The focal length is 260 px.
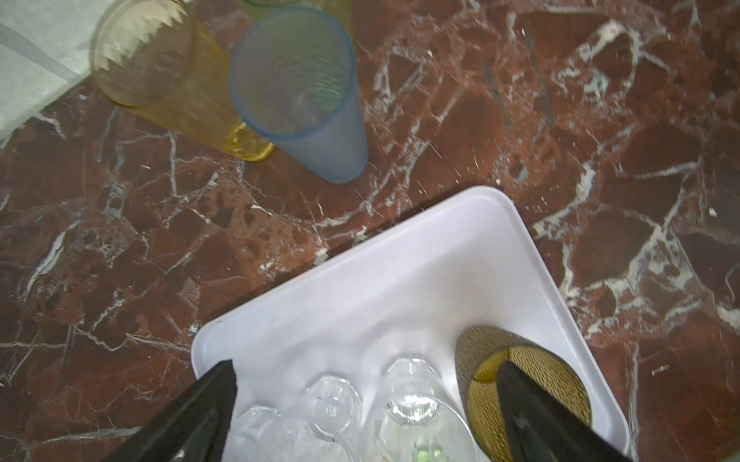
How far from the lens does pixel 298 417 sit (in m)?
0.28

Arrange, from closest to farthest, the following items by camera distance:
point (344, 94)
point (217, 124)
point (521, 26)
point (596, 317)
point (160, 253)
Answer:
point (344, 94)
point (217, 124)
point (596, 317)
point (521, 26)
point (160, 253)

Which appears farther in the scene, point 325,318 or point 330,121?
point 325,318

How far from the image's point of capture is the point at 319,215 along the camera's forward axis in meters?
0.30

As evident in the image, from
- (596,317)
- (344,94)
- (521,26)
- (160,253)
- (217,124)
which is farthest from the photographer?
(160,253)

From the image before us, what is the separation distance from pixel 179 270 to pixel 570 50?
50.4cm

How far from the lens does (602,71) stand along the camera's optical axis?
27.4 centimetres

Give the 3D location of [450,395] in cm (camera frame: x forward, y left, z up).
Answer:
(26.4, -8.3, -15.8)

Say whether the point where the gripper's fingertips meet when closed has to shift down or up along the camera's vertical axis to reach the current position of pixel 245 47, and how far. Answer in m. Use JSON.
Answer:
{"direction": "up", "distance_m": 0.163}

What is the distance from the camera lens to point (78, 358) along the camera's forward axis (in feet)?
1.06

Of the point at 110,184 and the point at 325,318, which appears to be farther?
the point at 110,184

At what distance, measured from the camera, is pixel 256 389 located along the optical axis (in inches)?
11.39

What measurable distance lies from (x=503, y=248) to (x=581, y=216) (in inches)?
3.26

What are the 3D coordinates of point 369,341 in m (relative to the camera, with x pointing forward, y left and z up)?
(0.279, -0.001, -0.112)

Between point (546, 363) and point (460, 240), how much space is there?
12.9cm

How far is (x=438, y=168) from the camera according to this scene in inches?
11.30

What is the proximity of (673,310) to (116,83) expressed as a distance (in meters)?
0.51

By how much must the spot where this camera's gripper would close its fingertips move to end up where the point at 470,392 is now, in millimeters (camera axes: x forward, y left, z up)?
(81, -69, -51)

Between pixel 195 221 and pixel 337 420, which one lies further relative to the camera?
pixel 195 221

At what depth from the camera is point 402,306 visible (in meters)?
0.28

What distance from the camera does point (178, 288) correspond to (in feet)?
1.03

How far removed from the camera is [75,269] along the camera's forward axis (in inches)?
13.20

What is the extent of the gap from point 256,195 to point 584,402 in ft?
1.11

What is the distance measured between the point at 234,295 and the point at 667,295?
450 millimetres

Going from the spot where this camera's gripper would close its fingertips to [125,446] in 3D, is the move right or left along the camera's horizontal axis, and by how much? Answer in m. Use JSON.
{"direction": "left", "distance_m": 0.055}

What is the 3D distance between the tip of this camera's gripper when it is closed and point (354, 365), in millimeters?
204

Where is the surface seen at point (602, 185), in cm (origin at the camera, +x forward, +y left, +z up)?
(26.5, -23.9, 4.2)
